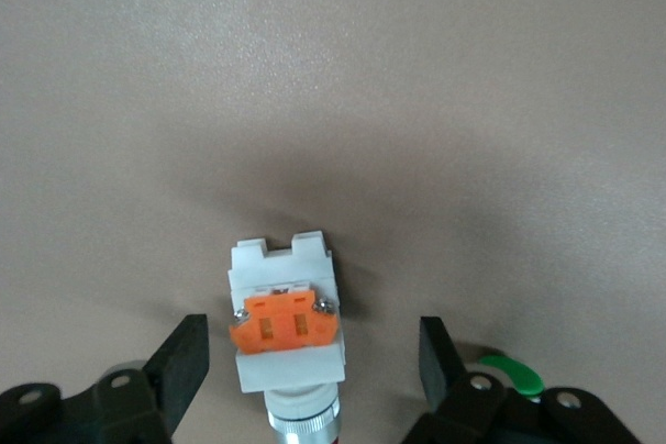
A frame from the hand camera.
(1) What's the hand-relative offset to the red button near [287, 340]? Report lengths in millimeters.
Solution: Left by 8 mm, up by 10 mm, back by 17 mm.
